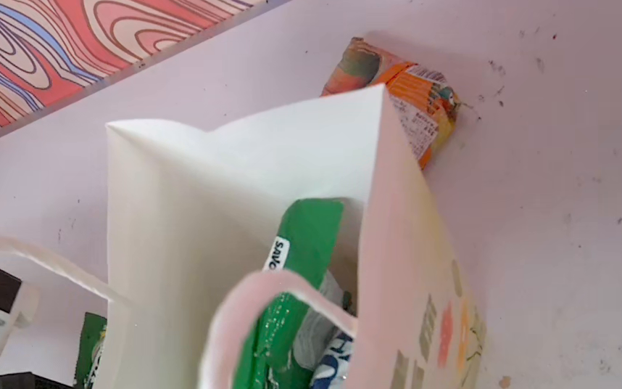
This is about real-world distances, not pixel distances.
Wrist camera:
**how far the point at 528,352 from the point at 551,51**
around 21.2 cm

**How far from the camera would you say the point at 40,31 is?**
around 63.9 cm

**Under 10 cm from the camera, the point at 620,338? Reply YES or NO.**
NO

